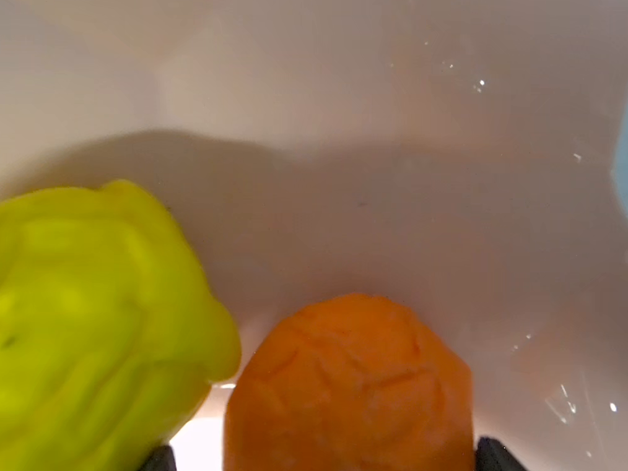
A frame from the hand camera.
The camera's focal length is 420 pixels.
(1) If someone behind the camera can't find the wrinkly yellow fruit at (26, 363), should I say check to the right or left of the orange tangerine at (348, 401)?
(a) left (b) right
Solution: (a) left
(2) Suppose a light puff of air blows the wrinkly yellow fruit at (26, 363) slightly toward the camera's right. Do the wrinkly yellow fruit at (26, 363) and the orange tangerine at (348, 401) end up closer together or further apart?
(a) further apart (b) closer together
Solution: (b) closer together
